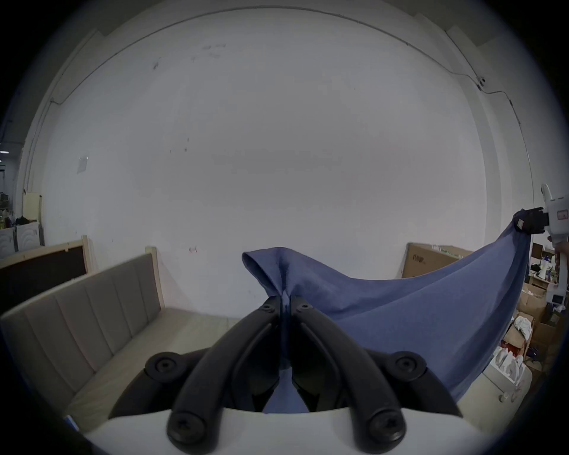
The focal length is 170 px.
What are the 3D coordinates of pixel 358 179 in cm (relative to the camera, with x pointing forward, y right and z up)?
(82.2, 39.3, 25.9)

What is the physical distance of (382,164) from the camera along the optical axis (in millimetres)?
819

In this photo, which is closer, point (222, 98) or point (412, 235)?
point (222, 98)

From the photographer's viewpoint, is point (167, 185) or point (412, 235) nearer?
point (167, 185)

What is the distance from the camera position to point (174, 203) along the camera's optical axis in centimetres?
78.3

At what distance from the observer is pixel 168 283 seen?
0.820 metres

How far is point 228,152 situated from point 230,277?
648 mm

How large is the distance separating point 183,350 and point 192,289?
0.370 m

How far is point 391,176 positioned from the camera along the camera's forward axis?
0.827 m

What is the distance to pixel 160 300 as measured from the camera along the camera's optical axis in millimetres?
800

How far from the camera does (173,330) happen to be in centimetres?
63.3

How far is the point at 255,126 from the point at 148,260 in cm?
93.5

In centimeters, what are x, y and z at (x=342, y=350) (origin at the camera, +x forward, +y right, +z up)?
(5.6, 2.4, -5.2)

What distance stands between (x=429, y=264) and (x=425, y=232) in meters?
0.303

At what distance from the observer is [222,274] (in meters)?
0.833

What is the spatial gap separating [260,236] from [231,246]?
6.21 inches

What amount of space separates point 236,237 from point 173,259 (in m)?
0.409

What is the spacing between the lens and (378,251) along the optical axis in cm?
86.8

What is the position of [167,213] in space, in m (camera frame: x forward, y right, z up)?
(0.785, -0.648, 0.082)

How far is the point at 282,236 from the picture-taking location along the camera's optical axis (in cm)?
82.9
